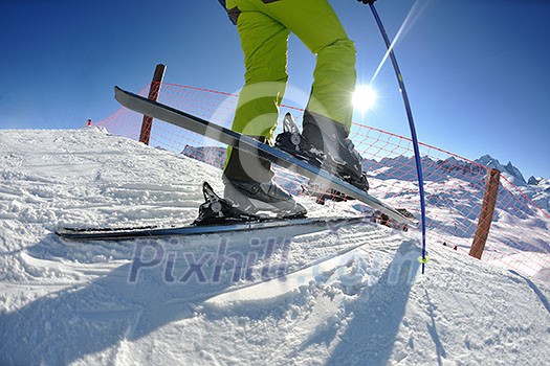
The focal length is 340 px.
nearer of the wooden fence post at pixel (486, 214) and the ski at pixel (198, 229): the ski
measured depth of the ski boot at pixel (324, 147): 152 cm
estimated depth of the spot at pixel (323, 131): 152 cm
depth to the spot at pixel (320, 161): 152 cm
camera depth of the spot at pixel (138, 235): 136 cm
the spot at pixel (258, 301) depth (from camera): 113 cm
